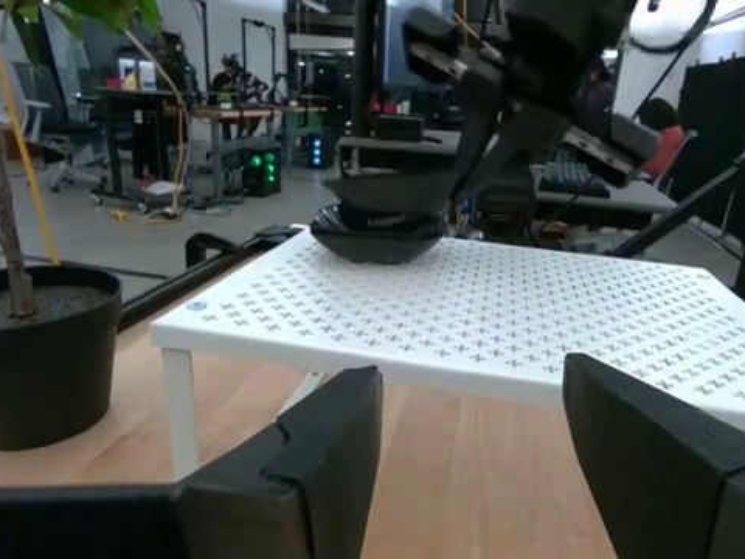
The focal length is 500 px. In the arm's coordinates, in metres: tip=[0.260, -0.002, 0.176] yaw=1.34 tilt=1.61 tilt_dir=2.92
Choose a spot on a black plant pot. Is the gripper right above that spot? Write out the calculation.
Black plant pot: pixel (22, 374)
Going straight down, the gripper lands: below the image
Error right in the image ≈ -0.253 m
Error up in the image ≈ 0.182 m
Image right, in the arm's axes = (cos(yaw), sin(yaw)) = (cos(1.34), sin(1.34)) = (0.229, 0.973)
Image up, in the arm's axes = (-sin(yaw), cos(yaw)) = (-0.973, 0.229)
Move = error right * image right + error up * image up = -0.253 * (0.229, 0.973) + 0.182 * (-0.973, 0.229) = (-0.235, -0.204) m
Target = tip + move = (0.260, -0.002) + (-0.235, -0.204) = (0.025, -0.206) m
Distance to move = sqrt((-0.235)^2 + (-0.204)^2) = 0.311 m
Lined up (within 0.02 m)? 0.311 >= 0.02, so no
